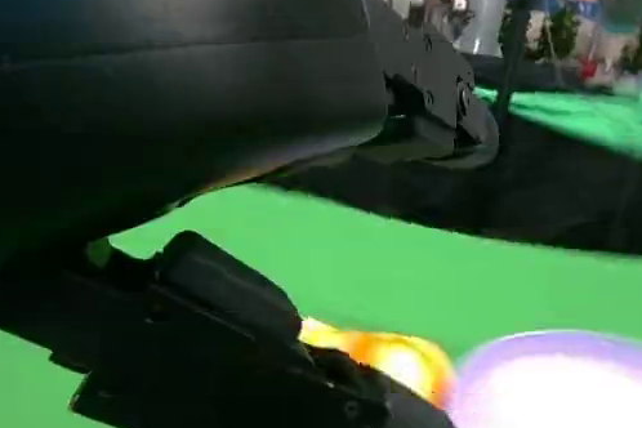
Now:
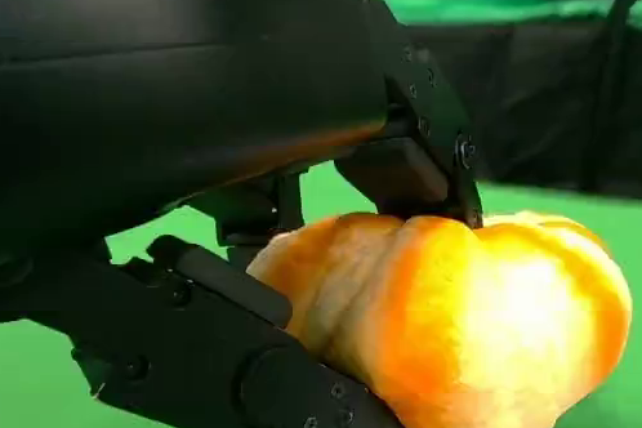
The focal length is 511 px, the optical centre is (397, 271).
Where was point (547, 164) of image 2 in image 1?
[441, 212]
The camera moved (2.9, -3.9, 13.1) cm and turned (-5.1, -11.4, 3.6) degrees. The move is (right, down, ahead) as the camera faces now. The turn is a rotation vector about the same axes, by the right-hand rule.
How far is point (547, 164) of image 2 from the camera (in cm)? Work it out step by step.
Match in image 1: (441, 212)
Lens distortion: small
With the camera's turn undone = (441, 212) rotated by (5.1, 11.4, -3.6) degrees = (543, 156)
Parallax in y = 156 - 164 = -8 px, too small to triangulate
Depth ≈ 77.4 cm
